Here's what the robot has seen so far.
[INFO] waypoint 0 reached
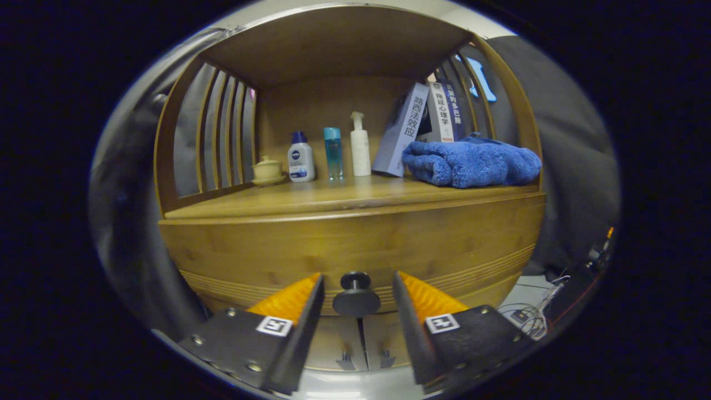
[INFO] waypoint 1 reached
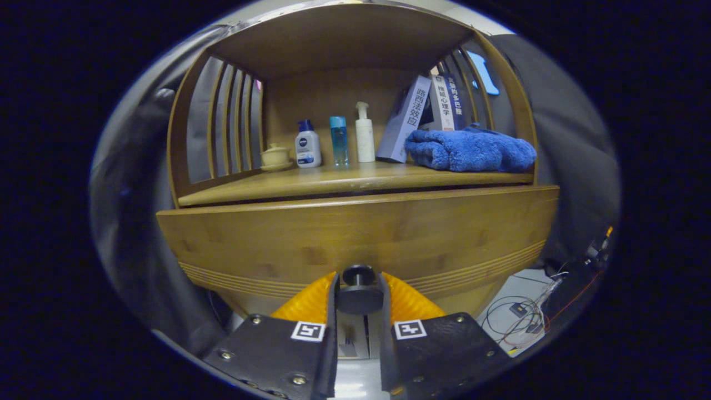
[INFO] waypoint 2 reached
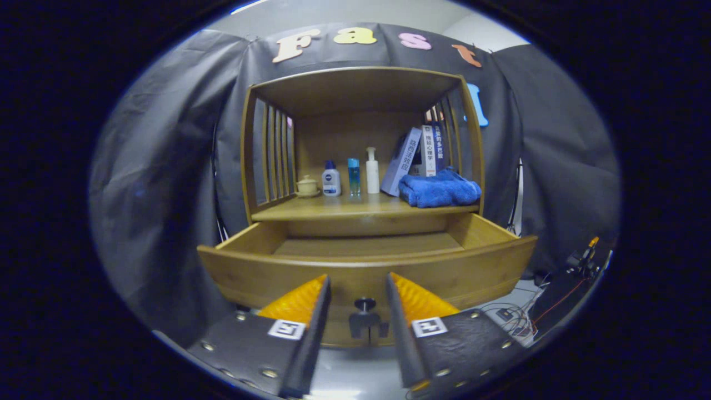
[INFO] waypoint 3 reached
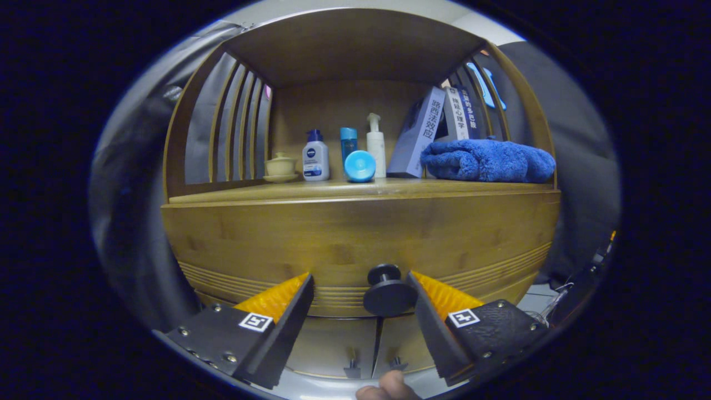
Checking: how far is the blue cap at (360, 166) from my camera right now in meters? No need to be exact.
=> Maybe 0.17 m.
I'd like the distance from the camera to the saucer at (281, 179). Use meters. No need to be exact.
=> Its depth is about 0.39 m.
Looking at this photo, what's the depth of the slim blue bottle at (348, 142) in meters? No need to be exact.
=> It's 0.40 m away.
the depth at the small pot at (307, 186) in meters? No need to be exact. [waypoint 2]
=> Depth: 0.61 m.
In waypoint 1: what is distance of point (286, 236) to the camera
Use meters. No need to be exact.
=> 0.16 m.
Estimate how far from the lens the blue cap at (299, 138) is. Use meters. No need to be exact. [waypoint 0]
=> 0.39 m, roughly.
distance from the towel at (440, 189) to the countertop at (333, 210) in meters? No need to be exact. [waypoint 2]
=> Straight line: 0.24 m.
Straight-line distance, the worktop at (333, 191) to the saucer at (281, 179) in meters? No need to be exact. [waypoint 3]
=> That's roughly 0.31 m.
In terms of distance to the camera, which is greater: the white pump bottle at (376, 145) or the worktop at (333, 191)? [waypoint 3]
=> The white pump bottle, by depth.
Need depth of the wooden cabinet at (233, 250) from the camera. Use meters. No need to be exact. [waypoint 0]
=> 0.14 m or so.
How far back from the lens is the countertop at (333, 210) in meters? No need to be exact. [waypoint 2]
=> 0.40 m.
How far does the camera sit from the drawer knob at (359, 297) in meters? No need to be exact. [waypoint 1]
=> About 0.12 m from the camera.
